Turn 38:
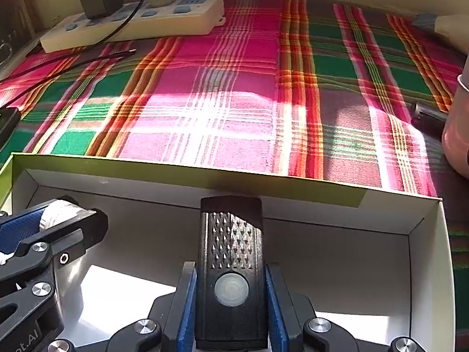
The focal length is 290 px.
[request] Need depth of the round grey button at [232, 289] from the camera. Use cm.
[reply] The image puts the round grey button at [232, 289] at a depth of 10.4 cm.
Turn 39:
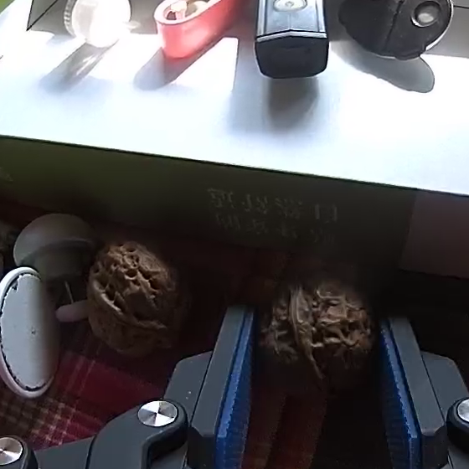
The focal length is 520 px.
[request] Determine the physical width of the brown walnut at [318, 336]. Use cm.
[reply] A gripper closing on the brown walnut at [318, 336] needs an opening of about 2.5 cm.
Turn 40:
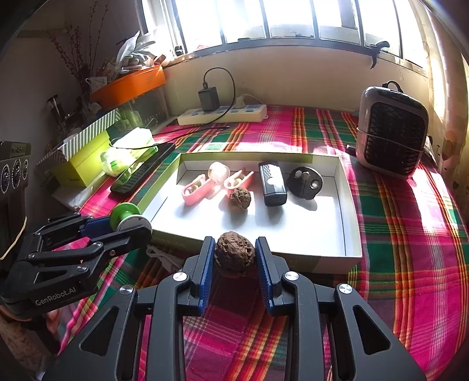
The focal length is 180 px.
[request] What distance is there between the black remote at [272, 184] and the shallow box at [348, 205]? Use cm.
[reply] Taking depth into account, the black remote at [272, 184] and the shallow box at [348, 205] are 9.1 cm apart.
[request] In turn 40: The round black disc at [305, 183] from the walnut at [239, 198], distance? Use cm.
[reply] The vector from the round black disc at [305, 183] to the walnut at [239, 198] has a length of 8.3 cm.
